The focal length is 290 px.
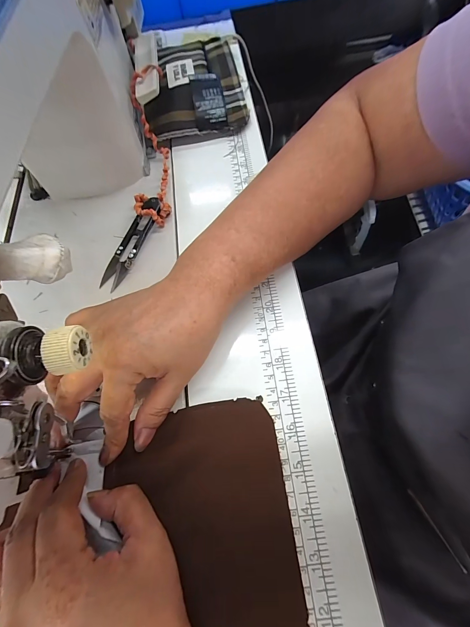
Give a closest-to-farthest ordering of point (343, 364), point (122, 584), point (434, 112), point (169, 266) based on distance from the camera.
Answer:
point (122, 584)
point (434, 112)
point (169, 266)
point (343, 364)

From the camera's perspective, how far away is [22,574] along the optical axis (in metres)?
0.143

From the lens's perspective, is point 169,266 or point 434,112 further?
point 169,266

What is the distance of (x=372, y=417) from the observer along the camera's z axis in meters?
0.423

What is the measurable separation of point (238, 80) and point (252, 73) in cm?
15.6

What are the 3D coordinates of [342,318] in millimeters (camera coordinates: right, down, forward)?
(154, 7, 422)

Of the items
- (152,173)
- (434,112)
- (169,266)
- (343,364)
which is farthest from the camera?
(343,364)

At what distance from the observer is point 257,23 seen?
1.636 ft

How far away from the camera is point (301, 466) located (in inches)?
8.12

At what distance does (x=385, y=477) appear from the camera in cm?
37.9

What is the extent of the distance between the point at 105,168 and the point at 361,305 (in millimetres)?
368

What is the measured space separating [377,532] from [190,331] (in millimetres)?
319

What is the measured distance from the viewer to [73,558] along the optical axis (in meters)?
0.145

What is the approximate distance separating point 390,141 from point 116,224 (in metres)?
0.262

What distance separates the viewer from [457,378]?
0.209m

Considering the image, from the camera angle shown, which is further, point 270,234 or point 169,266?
point 169,266

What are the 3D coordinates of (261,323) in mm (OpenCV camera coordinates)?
(22, 8, 250)

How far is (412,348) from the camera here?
0.749 ft

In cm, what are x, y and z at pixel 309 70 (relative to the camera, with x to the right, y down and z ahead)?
(16.4, -53.7, 63.4)

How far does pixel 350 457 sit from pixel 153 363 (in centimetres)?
34.4

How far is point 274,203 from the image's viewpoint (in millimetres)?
225

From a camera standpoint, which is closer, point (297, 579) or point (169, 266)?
point (297, 579)

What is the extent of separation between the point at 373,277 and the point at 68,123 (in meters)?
0.418
